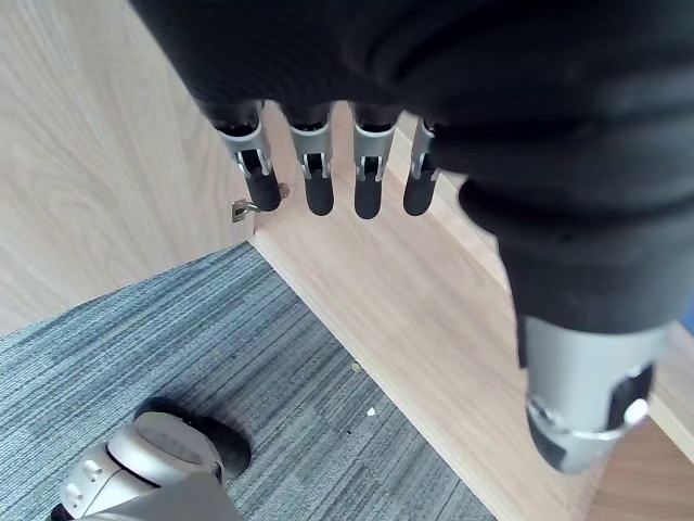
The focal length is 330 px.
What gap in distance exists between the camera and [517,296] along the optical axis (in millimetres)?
55

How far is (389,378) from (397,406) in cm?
7.7

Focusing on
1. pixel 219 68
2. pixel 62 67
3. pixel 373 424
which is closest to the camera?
pixel 219 68

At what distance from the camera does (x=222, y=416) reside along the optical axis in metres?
0.559

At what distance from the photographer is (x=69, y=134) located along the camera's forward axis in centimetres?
27.4

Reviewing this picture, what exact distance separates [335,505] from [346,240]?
1.560 ft

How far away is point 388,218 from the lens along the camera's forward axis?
2.386 ft

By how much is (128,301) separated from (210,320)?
14.0cm

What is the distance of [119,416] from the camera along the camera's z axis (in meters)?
0.519

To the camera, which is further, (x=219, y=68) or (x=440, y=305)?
(x=440, y=305)

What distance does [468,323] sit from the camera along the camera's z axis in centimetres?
69.5

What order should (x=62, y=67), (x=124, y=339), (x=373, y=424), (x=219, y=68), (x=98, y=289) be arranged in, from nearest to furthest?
(x=219, y=68) → (x=62, y=67) → (x=98, y=289) → (x=124, y=339) → (x=373, y=424)

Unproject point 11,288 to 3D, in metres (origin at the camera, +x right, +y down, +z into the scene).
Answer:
(-0.418, 0.022, 0.394)

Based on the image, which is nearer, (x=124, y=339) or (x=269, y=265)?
(x=124, y=339)

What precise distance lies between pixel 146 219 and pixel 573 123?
19.32 inches

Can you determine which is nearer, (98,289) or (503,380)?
(98,289)

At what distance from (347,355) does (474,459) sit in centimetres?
29.6

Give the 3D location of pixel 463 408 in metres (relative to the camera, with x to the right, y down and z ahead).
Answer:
(0.202, 0.264, 0.628)

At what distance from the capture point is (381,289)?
0.664 metres

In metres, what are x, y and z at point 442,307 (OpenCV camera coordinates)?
(0.180, 0.079, 0.689)

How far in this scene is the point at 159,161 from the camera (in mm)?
354

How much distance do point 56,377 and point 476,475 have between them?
2.362ft

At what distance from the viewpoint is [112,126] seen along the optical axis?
0.290 m
